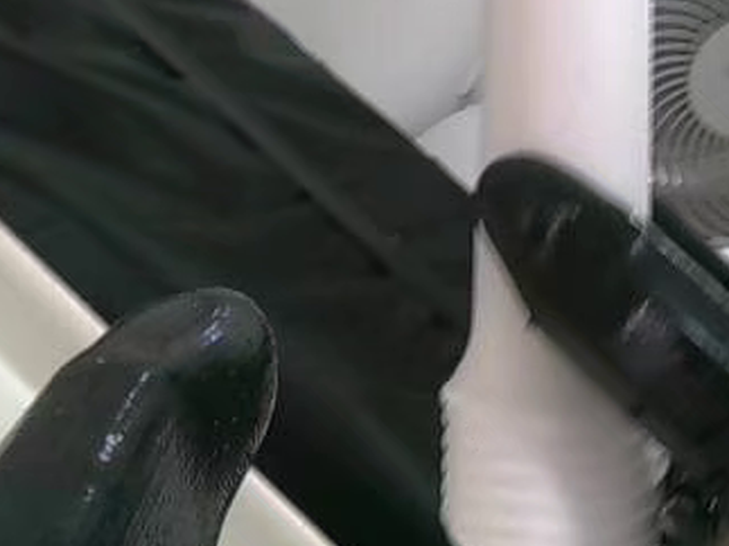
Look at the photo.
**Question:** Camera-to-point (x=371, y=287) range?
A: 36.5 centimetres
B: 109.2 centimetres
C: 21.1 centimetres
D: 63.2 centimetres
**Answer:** A

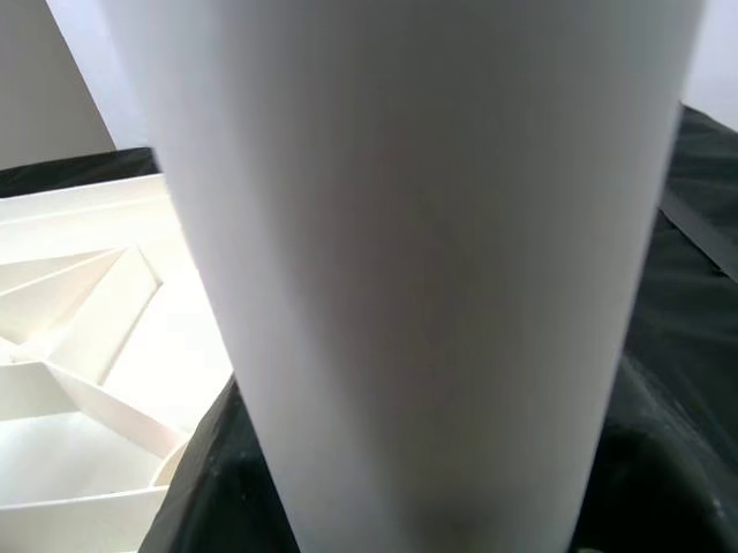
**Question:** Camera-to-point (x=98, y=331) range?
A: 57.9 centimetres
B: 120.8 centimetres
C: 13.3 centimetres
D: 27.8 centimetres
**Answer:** D

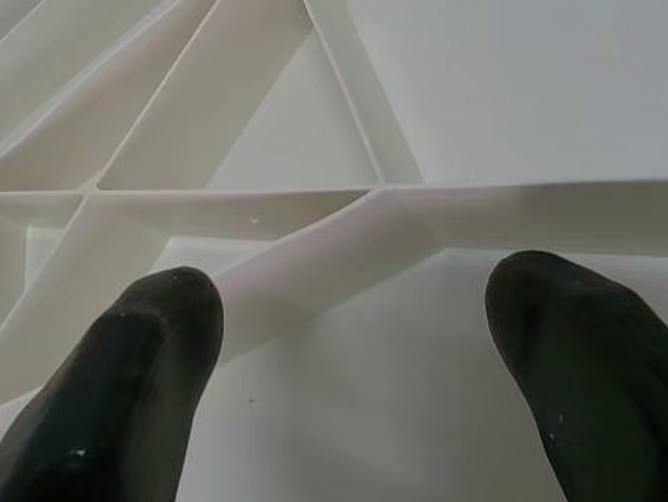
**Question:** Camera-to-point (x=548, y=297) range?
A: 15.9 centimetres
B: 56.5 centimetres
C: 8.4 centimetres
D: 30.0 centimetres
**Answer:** C

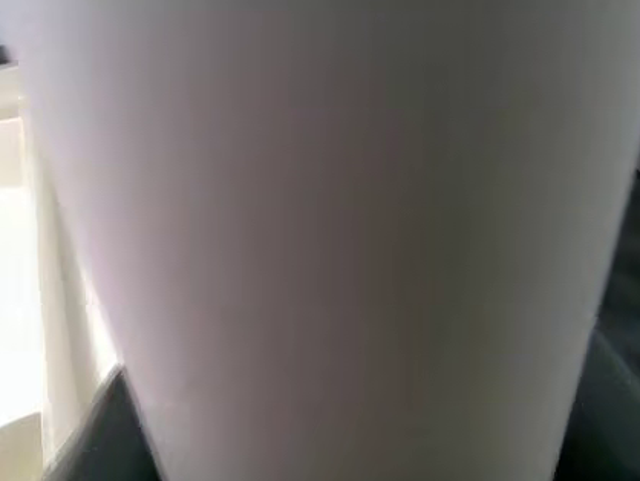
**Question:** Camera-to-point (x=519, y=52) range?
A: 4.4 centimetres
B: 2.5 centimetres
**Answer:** A

